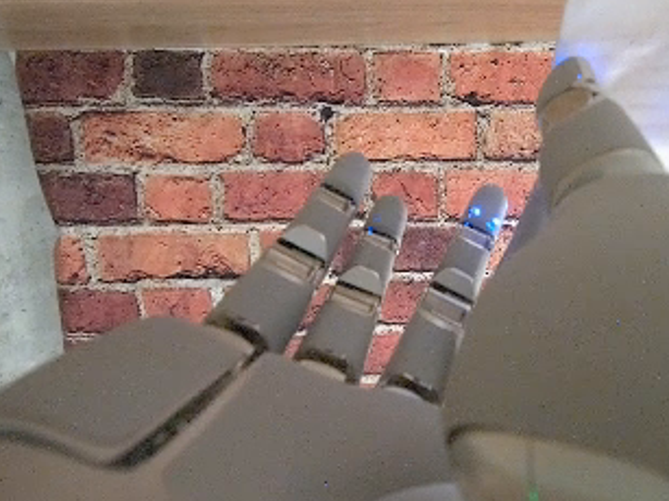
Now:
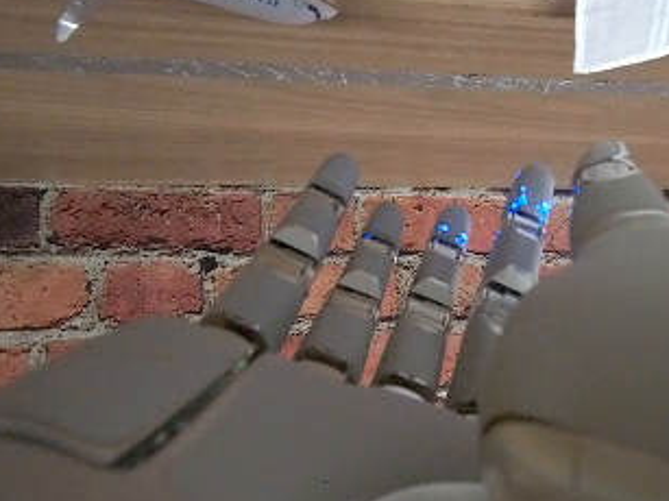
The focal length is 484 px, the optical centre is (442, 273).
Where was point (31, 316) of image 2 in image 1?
[208, 153]
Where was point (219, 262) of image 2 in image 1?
[334, 111]
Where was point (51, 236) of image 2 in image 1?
[212, 91]
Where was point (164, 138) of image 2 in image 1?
[301, 8]
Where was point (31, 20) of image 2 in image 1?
out of view
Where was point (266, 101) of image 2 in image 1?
out of view
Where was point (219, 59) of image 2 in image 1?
out of view
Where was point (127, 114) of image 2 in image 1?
out of view
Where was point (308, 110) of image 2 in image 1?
out of view
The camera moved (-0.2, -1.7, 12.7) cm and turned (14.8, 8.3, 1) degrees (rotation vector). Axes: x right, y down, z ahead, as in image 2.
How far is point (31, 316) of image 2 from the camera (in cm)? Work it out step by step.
Same point in image 1: (208, 153)
Lens distortion: small, but non-square pixels can throw off triangulation
Depth by eye ~ 45.3 cm
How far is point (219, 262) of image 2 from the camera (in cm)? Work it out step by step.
Same point in image 1: (334, 111)
Lens distortion: small, but non-square pixels can throw off triangulation
Depth by eye ~ 49.4 cm
